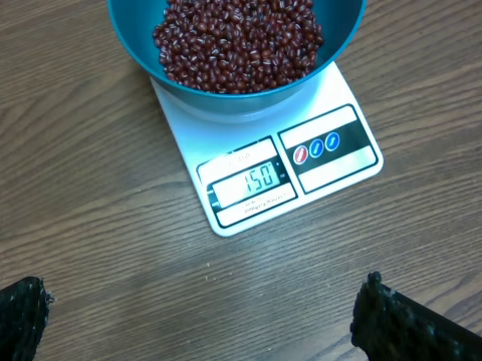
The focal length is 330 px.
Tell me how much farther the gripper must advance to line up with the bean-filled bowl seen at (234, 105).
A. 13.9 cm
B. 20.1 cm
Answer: A
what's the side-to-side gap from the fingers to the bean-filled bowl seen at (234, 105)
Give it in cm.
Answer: 1.9 cm to the right.
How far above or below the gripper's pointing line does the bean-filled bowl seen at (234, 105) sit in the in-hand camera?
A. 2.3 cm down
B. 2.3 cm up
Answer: B
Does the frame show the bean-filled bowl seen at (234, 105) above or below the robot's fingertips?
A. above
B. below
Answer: A
